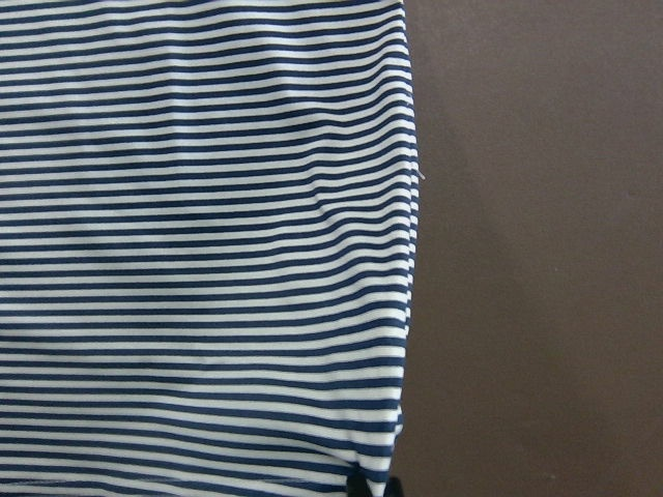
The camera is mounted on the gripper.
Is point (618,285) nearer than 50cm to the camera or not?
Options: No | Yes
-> Yes
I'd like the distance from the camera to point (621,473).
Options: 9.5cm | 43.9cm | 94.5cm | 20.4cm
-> 20.4cm
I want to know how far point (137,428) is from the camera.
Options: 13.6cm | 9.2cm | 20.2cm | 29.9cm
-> 20.2cm
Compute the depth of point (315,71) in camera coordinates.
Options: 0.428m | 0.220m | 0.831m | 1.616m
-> 0.220m
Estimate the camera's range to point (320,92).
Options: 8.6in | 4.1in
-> 8.6in
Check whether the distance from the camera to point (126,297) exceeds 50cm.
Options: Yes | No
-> No
